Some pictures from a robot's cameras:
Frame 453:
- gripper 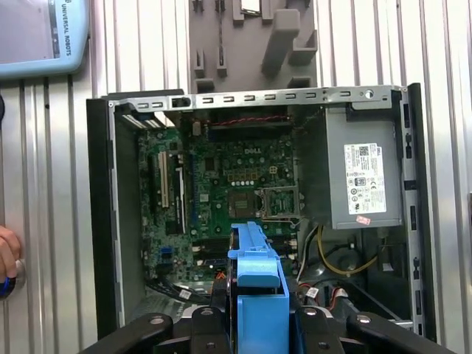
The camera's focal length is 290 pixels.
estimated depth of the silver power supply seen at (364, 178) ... 0.32 m
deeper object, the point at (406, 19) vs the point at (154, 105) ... the point at (406, 19)
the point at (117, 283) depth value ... 0.31 m
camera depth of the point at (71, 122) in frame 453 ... 0.48 m
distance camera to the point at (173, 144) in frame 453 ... 0.46 m
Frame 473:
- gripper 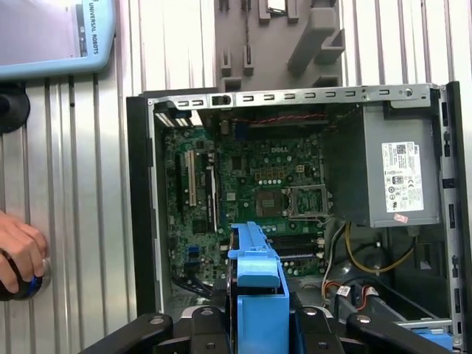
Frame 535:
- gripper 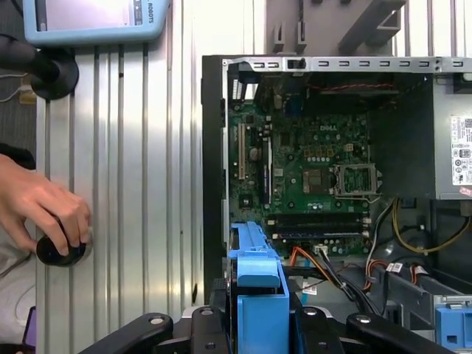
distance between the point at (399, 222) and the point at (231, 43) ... 0.40 m
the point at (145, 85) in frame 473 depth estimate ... 0.48 m
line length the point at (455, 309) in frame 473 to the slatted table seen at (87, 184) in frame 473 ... 0.53 m
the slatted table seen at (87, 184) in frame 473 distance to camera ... 0.48 m
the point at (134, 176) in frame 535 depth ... 0.48 m
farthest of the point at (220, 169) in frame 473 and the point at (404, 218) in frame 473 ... the point at (220, 169) in frame 473
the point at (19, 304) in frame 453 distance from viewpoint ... 0.47 m
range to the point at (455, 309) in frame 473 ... 0.31 m
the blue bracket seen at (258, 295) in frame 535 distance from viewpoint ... 0.12 m
